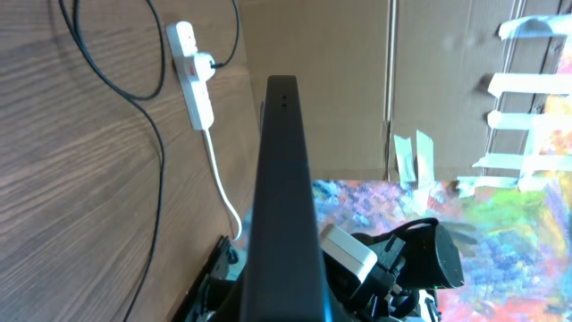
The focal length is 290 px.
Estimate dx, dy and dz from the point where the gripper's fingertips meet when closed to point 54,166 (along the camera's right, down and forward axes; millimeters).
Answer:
(-262, -28, 229)

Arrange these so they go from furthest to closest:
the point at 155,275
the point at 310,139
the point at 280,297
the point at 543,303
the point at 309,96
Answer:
the point at 543,303 > the point at 310,139 > the point at 309,96 > the point at 155,275 > the point at 280,297

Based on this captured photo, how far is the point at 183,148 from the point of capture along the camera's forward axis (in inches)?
22.79

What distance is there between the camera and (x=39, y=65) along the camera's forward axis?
0.312 meters

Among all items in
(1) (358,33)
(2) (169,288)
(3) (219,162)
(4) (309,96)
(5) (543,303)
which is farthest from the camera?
(5) (543,303)

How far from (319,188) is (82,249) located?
0.834 metres

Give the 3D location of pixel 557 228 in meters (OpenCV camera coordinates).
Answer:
(0.931, 0.230, 0.991)

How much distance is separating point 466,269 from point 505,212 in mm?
289

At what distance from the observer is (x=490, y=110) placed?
2.835 ft

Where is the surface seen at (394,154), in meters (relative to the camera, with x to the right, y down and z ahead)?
(0.363, -0.025, 0.980)

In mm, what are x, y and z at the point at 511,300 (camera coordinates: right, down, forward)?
(917, 568, 1173)

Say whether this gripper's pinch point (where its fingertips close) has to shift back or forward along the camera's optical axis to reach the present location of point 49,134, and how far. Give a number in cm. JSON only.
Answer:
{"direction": "forward", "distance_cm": 22.5}

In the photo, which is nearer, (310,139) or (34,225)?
(34,225)

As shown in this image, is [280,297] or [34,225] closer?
[280,297]

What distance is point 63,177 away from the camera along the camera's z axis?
1.102 ft

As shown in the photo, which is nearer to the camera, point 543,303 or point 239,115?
point 239,115

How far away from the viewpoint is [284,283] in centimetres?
6.4

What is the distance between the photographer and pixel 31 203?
0.992 feet

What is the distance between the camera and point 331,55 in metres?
0.879

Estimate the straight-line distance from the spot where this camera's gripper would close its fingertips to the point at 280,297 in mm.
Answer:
34

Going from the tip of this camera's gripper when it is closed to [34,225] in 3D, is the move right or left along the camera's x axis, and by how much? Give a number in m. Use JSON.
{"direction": "left", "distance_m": 0.266}

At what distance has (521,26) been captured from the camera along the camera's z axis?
0.760 metres

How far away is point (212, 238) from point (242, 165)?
0.262 metres

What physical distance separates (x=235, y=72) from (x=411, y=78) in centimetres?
52.2

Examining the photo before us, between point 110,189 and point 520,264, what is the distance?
136.8cm

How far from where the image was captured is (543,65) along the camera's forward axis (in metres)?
0.790

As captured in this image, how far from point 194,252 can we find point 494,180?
959 mm
